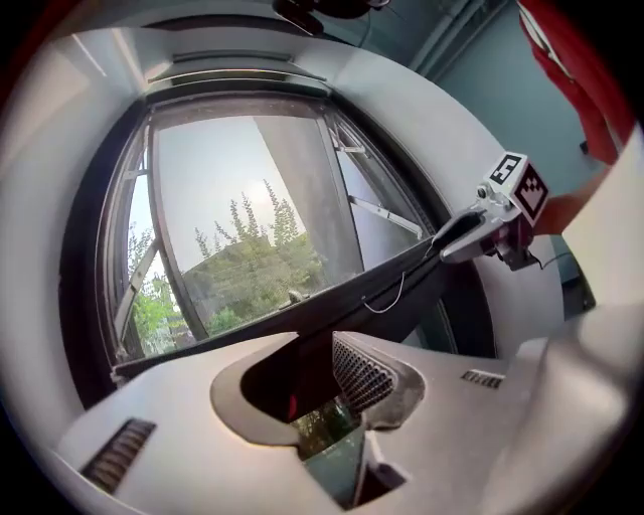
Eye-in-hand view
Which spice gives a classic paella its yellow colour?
Saffron
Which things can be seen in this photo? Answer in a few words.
Window, trees, sky, pale gripper parts, marker tags, red fabric
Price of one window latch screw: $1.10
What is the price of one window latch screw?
One window latch screw costs $1.10.
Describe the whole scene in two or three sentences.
A fisheye view looks toward an open window in a dark frame, with green trees and a pale sky outside. Light grey gripper parts fill the bottom of the view. On the right, a device carrying square black-and-white markers is near the window, with an arm and red fabric behind it.
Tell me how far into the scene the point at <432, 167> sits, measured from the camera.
13.5in.
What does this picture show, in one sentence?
It is a wide-angle view of a dark-framed window with greenery outside, with pale gripper parts in the foreground and a second device with black-and-white markers on the right.
